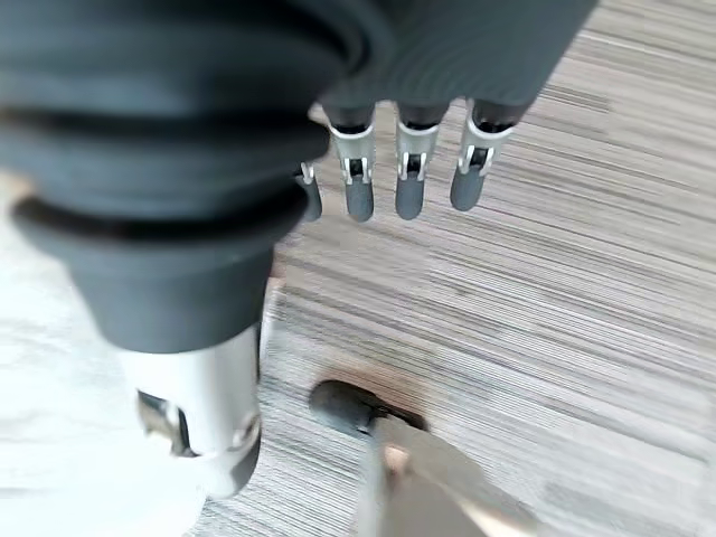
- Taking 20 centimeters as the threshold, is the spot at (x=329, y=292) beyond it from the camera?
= yes
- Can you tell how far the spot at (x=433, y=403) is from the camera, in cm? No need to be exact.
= 55
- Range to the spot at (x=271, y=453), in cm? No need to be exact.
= 55
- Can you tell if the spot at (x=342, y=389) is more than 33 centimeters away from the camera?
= yes
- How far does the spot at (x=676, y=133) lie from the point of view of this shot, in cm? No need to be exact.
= 61
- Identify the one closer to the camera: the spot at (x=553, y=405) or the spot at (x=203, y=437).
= spot at (x=203, y=437)
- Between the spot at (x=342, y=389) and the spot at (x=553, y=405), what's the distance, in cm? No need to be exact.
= 32
